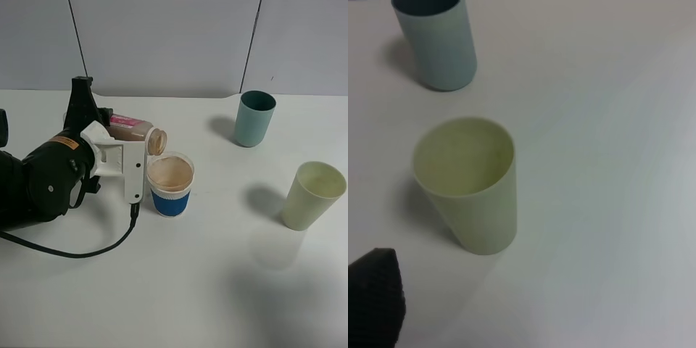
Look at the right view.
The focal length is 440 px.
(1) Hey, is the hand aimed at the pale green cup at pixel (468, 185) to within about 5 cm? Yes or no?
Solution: no
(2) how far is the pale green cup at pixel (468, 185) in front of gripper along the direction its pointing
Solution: About 25.6 cm, forward only.
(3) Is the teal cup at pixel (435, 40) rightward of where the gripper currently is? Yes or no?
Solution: no
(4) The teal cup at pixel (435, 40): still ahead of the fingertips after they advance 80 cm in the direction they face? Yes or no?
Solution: no
